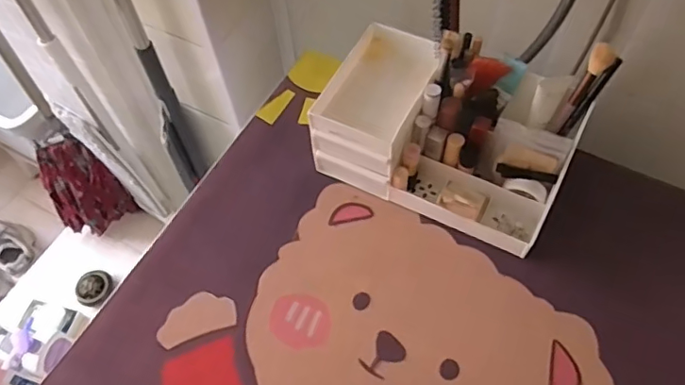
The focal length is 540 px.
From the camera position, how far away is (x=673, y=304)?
529mm

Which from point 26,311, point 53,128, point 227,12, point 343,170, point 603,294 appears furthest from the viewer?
point 26,311

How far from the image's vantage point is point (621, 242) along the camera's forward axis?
1.829ft

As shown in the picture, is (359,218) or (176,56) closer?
(359,218)

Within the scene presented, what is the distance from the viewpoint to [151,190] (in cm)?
119.5

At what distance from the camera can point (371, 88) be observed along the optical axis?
0.629 metres

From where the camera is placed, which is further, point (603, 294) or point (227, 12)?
point (227, 12)

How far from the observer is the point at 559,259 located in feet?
1.889

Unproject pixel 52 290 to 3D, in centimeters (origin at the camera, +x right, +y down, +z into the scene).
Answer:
(-66.5, 22.4, 124.6)

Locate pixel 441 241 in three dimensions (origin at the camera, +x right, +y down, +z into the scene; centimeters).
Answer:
(10.9, 5.4, 60.2)

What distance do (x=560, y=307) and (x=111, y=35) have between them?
0.824 m

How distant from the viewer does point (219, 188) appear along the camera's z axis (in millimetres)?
641

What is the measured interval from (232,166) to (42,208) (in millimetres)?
1141

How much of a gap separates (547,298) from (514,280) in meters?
0.037

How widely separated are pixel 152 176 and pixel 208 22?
1.592 ft

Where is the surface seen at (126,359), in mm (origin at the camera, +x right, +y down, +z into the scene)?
(-217, 169, 547)

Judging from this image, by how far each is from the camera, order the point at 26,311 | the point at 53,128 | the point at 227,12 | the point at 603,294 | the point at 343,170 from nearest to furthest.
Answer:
1. the point at 603,294
2. the point at 343,170
3. the point at 227,12
4. the point at 53,128
5. the point at 26,311

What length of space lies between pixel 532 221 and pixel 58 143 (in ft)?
3.147

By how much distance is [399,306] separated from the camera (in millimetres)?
566

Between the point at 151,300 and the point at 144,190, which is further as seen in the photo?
the point at 144,190

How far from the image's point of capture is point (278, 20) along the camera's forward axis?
959mm

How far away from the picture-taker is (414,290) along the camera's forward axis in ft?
1.886

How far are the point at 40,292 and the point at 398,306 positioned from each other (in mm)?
1016
